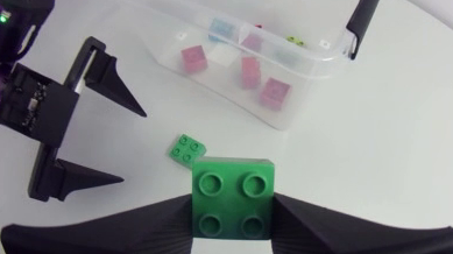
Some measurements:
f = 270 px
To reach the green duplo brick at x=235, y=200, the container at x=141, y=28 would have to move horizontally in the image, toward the right.
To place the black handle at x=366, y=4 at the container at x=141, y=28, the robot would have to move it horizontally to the left in the image.
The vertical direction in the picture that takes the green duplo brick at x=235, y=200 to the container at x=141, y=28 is up.
